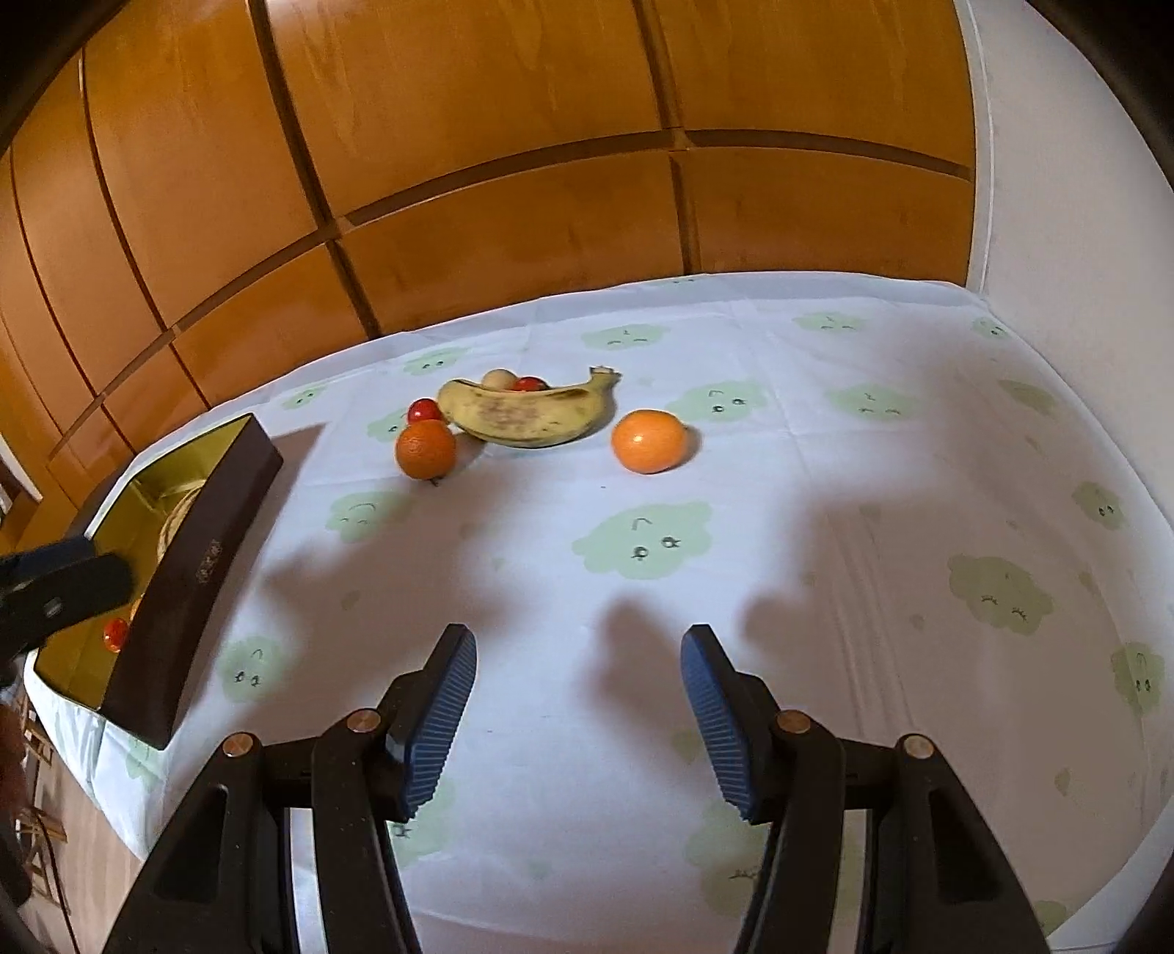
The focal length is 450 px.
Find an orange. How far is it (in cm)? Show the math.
Pixel: (650, 442)
Edges: (611, 441), (688, 441)
Span in the image = 688 - 611 = 77 px
Actual span ≈ 4.1 cm
Distance from the camera = focal length × actual span / span in the image = 450 × 4.1 / 77 = 24.0 cm
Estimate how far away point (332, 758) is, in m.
0.061
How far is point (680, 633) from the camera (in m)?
0.178
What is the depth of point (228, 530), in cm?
26.2
